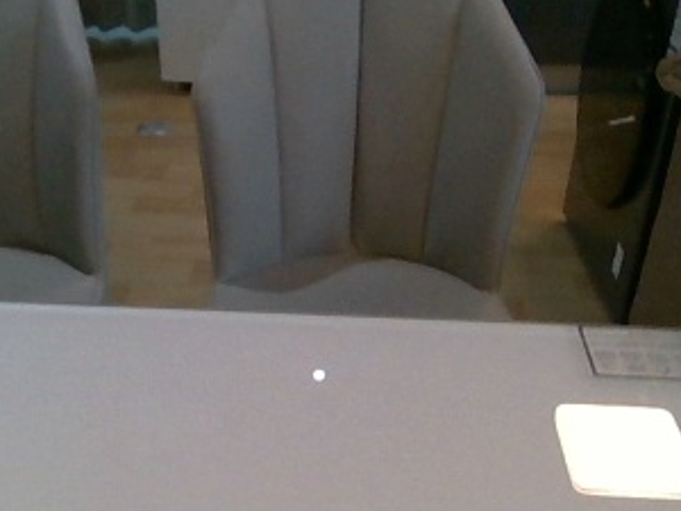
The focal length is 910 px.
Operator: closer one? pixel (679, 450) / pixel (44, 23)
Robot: Pixel (679, 450).
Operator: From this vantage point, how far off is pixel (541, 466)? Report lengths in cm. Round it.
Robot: ~66 centimetres.
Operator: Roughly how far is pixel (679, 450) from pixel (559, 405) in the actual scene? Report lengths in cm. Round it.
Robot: ~9 centimetres.
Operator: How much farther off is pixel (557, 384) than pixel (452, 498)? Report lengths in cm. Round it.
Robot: ~13 centimetres.
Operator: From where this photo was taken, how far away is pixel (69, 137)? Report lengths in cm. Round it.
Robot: ~124 centimetres.
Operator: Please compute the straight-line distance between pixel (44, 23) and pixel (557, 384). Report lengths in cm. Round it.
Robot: ~83 centimetres.
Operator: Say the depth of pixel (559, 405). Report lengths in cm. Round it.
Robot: ~72 centimetres.
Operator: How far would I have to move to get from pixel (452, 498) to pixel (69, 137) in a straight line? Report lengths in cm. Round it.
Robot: ~83 centimetres.
